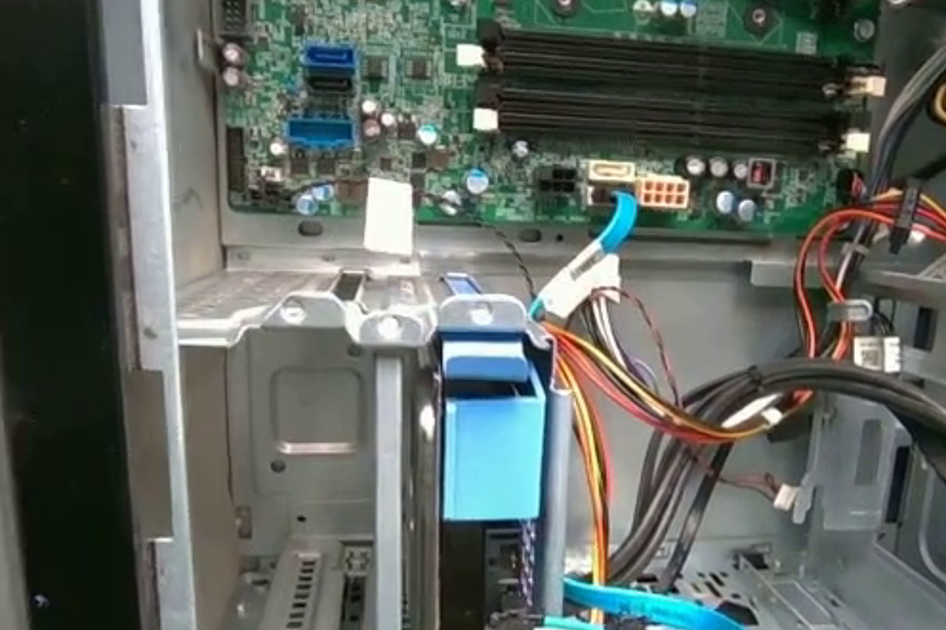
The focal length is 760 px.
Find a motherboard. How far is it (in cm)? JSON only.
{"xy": [525, 63], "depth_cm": 26.8}
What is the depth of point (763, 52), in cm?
28.3
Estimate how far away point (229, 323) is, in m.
0.150
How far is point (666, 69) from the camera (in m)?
0.279
